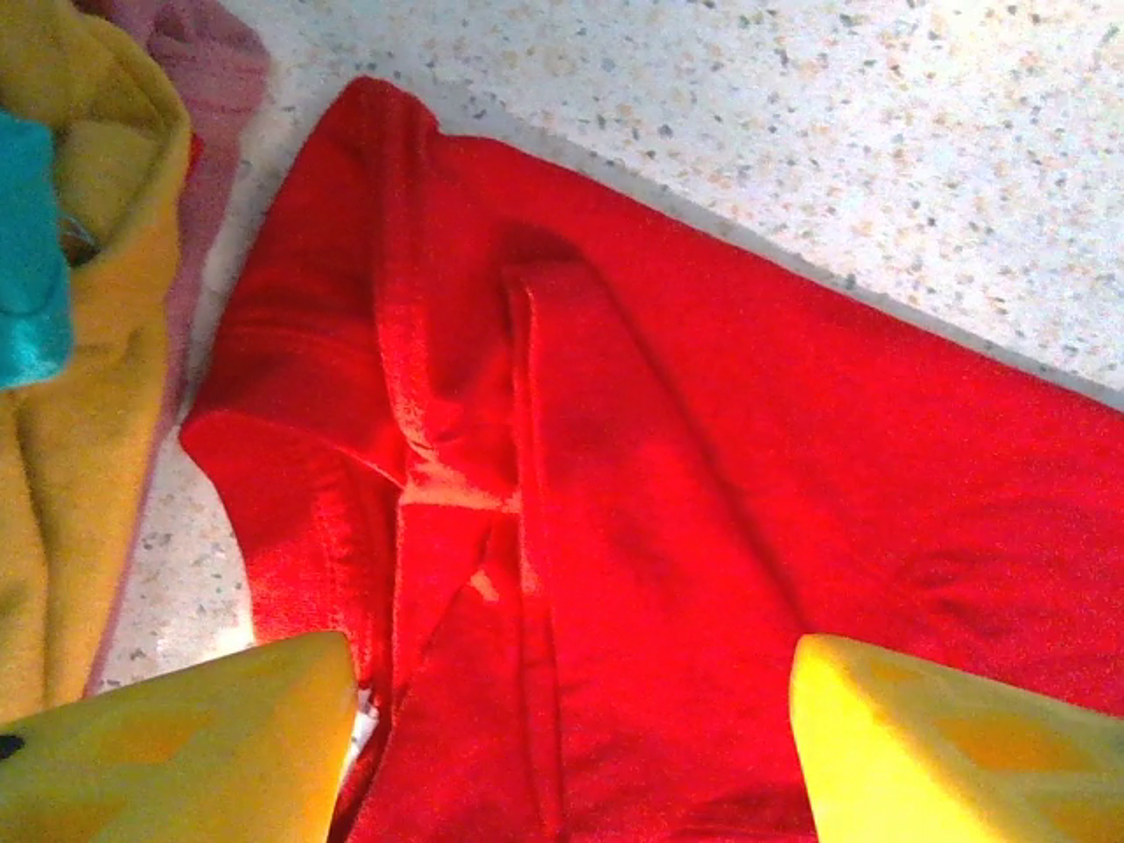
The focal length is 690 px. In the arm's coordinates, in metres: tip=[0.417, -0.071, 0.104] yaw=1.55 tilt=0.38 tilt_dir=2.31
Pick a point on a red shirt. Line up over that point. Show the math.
Red shirt: pixel (703, 494)
Going straight down, the gripper lands at: (485, 501)
Gap right in the picture ≈ 0.060 m
Gap up in the picture ≈ -0.006 m
Picture right, in the arm's axes = (cos(yaw), sin(yaw)) = (cos(1.55), sin(1.55)) = (0.021, 1.000)
Picture up, in the arm's axes = (-sin(yaw), cos(yaw)) = (-1.000, 0.021)
Move = gap right × picture right + gap up × picture up = 0.060 × (0.021, 1.000) + (-0.006) × (-1.000, 0.021) = (0.007, 0.060) m
Target = tip + move = (0.417, -0.071) + (0.007, 0.060) = (0.424, -0.011) m
Distance to move = √(0.007² + 0.060²) = 0.060 m
Lined up before the move (within 0.02 m)? 0.060 ≥ 0.02, so no
